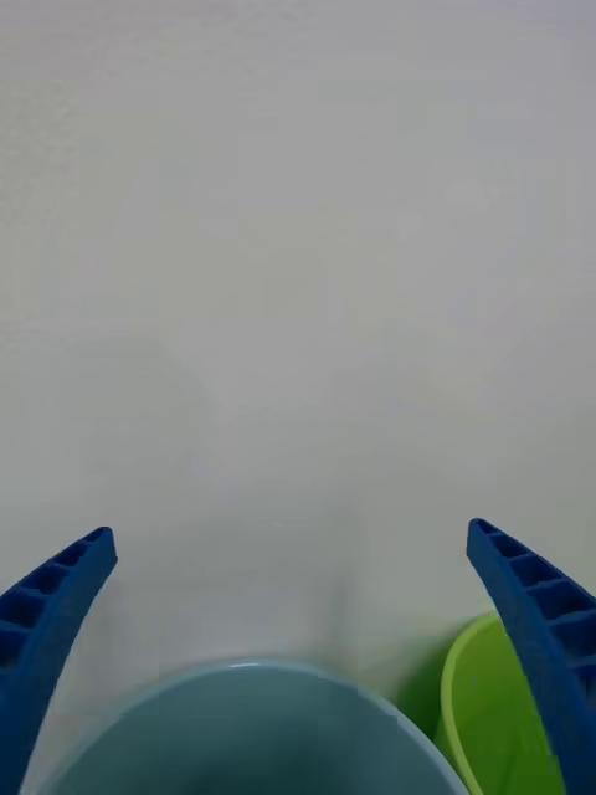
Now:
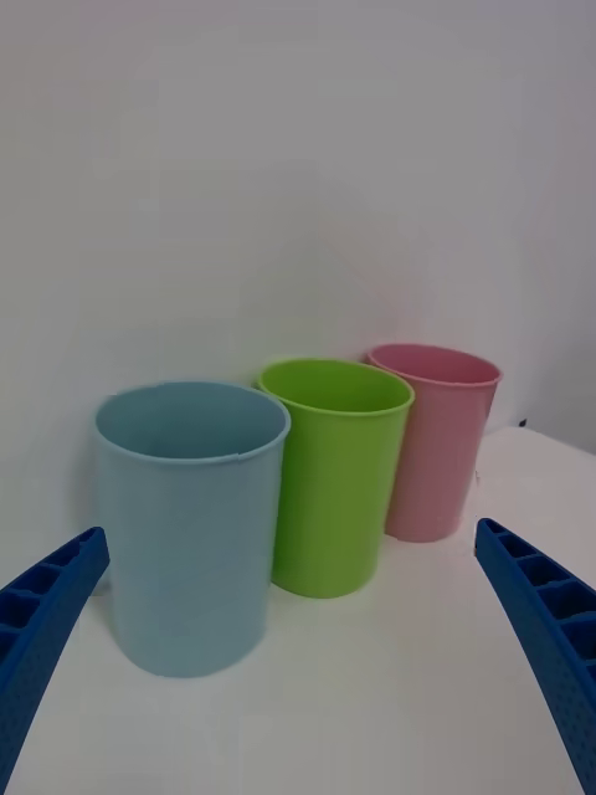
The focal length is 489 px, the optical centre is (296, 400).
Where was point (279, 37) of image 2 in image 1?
out of view
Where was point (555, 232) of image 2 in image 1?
out of view
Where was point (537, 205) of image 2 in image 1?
out of view
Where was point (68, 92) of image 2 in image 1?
[69, 71]
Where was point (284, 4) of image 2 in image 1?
out of view
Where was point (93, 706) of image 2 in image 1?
out of view
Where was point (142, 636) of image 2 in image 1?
out of view
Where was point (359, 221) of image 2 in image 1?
out of view
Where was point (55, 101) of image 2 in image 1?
[35, 94]
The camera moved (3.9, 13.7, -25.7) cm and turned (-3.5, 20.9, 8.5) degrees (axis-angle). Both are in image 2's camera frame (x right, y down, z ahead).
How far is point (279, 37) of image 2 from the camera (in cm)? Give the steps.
In image 1: out of view, so can't triangulate
Depth by eye ≈ 44.7 cm
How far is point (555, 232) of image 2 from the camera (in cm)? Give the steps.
In image 1: out of view, so can't triangulate
Depth by eye ≈ 85.2 cm
